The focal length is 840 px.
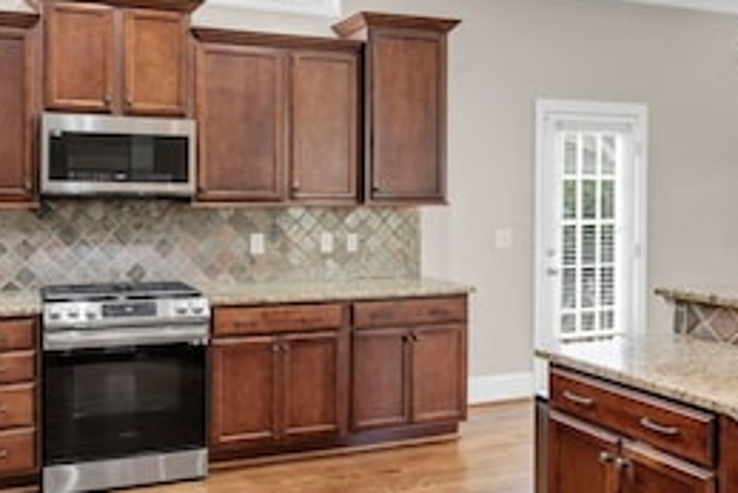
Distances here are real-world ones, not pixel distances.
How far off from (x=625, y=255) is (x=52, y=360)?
13.6ft

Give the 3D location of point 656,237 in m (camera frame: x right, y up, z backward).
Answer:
(2.09, 0.08, -6.35)

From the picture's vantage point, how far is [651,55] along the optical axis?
6.28 meters

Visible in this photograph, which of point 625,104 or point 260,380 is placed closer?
point 260,380

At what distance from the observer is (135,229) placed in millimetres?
4563

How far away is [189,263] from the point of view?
471 centimetres

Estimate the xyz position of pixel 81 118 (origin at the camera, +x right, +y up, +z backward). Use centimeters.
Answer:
(-144, 64, -404)

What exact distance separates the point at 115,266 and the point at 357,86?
1.73 m

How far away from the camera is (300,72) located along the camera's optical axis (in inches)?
184

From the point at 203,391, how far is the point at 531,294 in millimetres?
2617

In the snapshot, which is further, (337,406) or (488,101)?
(488,101)

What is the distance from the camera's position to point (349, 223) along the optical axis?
5.20 metres

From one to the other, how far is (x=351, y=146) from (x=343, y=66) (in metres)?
0.46

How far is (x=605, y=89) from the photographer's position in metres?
6.10

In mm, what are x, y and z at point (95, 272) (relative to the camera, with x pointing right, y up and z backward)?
(-1505, -136, -4464)

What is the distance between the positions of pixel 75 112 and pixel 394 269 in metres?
2.24

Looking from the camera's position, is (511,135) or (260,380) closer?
(260,380)

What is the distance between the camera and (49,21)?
13.1 ft

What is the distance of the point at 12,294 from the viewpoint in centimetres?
418

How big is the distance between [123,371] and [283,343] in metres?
0.85

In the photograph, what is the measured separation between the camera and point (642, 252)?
6263 mm
